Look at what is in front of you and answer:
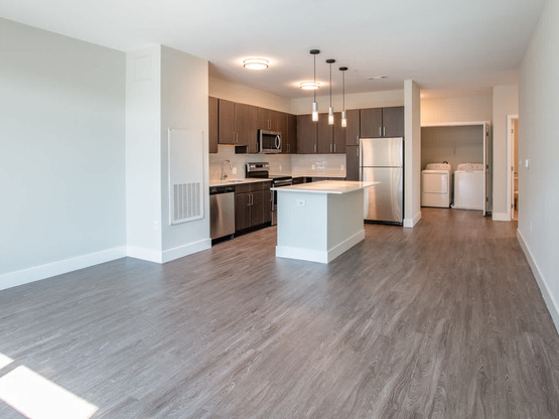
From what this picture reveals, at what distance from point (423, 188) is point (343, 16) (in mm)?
6677

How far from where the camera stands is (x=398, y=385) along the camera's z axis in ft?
6.84

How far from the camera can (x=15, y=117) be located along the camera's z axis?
383cm

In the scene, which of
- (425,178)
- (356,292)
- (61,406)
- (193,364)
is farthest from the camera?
(425,178)

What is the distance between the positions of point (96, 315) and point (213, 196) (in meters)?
2.70

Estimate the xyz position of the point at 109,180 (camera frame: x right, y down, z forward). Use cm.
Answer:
(-203, -34, 480)

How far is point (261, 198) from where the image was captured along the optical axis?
6825mm

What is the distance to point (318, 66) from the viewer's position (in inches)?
225

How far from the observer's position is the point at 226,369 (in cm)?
228

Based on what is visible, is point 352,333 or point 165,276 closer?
point 352,333

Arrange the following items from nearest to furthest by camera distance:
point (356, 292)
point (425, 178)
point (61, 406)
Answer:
point (61, 406)
point (356, 292)
point (425, 178)

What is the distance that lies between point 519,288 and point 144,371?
3.26 metres

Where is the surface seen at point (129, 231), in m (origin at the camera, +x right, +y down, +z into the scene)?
(-1.89, 0.27, 5.05)

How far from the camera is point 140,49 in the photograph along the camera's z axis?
475 cm

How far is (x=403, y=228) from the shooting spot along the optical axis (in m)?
6.93

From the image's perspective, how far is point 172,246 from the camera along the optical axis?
192 inches

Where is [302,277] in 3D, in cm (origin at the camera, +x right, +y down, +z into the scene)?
(24, 70, 407)

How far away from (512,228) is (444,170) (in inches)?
114

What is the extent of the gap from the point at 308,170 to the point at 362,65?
3327 mm

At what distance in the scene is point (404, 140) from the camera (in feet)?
23.1

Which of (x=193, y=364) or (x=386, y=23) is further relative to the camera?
(x=386, y=23)

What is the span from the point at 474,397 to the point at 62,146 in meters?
4.31

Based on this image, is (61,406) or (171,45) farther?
(171,45)
